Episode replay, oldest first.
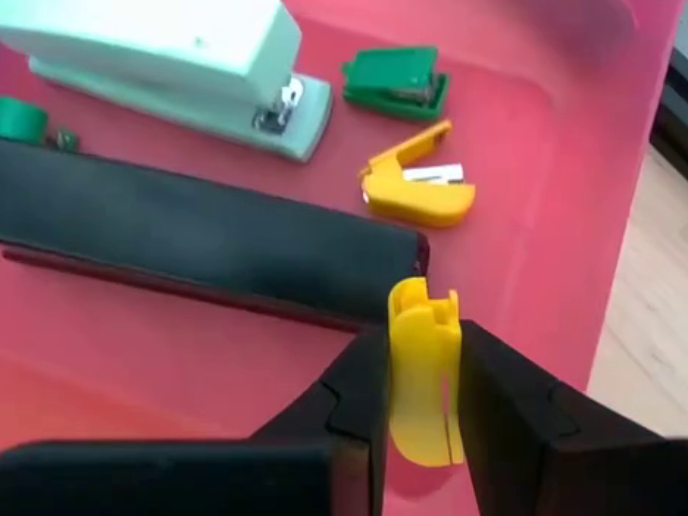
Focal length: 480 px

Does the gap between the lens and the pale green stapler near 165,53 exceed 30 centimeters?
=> No.
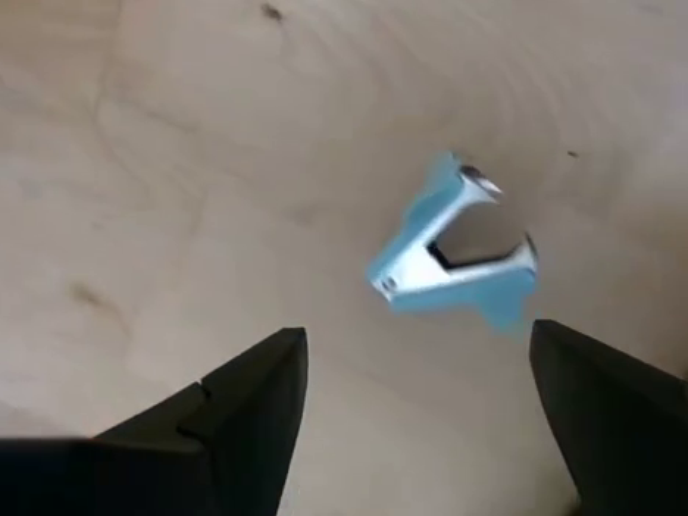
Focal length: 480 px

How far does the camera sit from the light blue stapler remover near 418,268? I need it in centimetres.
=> 15.4
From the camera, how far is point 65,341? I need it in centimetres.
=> 20.5
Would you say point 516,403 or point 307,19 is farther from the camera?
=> point 516,403
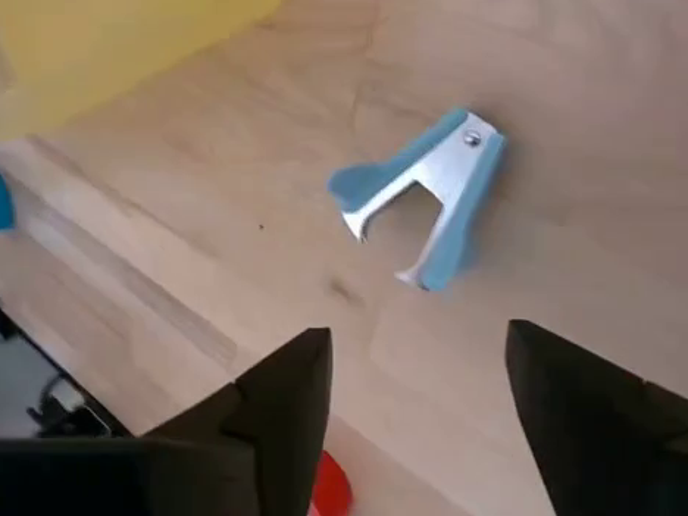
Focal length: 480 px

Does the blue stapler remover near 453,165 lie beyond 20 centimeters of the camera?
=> No.
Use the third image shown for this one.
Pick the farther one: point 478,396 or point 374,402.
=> point 374,402
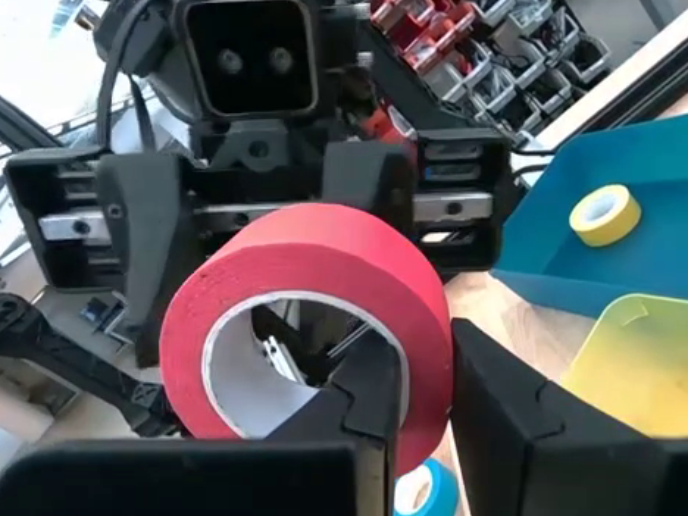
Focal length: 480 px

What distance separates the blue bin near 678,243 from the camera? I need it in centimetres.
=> 38.7
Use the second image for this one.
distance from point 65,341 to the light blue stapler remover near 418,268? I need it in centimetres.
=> 15.2
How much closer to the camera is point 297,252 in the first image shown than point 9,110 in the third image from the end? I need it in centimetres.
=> 3.9
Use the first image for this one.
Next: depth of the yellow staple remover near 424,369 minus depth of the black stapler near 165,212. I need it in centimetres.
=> -4.1
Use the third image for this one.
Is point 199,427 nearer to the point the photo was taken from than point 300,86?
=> Yes.
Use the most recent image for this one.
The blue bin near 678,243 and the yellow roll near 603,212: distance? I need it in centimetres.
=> 7.1
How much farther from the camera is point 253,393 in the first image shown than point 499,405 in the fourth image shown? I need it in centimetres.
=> 10.5
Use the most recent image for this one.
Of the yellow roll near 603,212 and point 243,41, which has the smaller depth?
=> point 243,41
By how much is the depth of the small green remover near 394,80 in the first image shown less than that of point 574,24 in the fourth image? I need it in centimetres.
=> 175.2
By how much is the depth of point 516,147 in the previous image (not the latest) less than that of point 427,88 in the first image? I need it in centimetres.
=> 2.7
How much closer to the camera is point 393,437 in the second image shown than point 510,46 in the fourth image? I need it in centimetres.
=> 180.4
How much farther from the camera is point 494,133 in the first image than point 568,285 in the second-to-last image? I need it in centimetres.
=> 3.9
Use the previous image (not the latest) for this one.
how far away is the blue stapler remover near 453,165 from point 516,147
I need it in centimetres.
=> 1.9
